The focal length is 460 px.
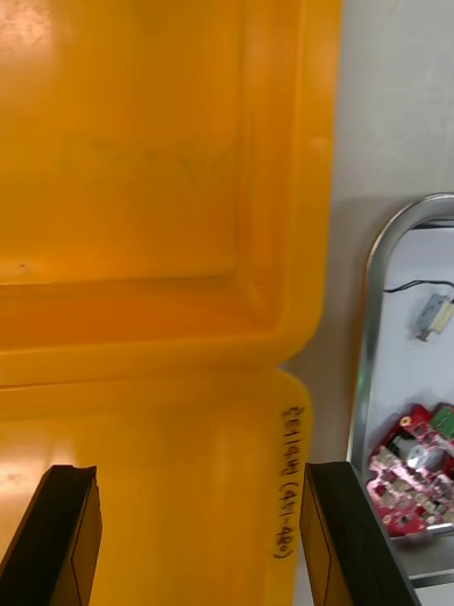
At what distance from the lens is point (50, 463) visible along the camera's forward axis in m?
0.26

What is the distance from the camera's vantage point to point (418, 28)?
0.725 feet

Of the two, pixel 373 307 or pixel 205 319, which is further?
pixel 373 307

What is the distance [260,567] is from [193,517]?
71 mm

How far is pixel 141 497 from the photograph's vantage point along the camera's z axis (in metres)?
0.28

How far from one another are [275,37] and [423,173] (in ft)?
0.40

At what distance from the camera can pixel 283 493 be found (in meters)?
0.22

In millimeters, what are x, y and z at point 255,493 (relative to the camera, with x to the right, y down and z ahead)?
(13, 92, 229)

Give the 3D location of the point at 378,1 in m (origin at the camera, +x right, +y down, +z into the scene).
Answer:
(0.074, -0.147, 0.213)

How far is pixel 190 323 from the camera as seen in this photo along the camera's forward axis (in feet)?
0.64

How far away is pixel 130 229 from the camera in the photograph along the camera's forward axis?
8.91 inches

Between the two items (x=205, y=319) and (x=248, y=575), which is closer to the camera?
(x=205, y=319)

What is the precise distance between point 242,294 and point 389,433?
0.488 ft

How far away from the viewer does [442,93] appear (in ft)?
0.77

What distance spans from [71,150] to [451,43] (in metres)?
0.20

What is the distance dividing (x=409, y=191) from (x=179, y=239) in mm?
129

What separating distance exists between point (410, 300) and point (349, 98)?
0.396ft

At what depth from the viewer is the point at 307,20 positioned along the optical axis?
5.86 inches

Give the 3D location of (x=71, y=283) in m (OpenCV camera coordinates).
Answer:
(-0.079, -0.010, 0.229)

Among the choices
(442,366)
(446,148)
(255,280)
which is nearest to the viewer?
(255,280)

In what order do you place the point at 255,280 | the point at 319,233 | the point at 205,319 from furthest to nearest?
the point at 255,280, the point at 205,319, the point at 319,233

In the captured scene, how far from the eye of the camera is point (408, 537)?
0.34 meters

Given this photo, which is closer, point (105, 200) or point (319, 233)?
point (319, 233)
